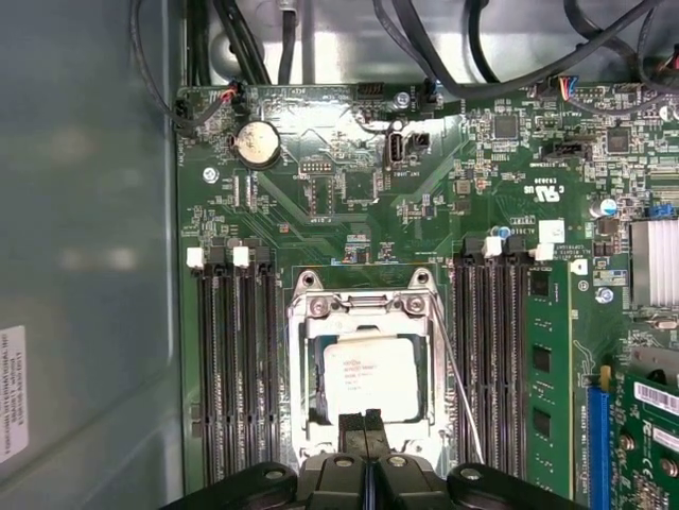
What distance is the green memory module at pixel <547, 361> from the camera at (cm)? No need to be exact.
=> 19 cm, roughly.
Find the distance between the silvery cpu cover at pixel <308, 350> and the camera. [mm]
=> I'd estimate 203 mm.
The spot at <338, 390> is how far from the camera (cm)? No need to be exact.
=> It's about 20 cm away.
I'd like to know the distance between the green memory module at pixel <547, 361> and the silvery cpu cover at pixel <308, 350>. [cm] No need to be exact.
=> 11 cm
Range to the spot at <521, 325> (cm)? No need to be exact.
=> 20 cm or so.
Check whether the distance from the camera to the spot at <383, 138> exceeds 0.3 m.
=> No
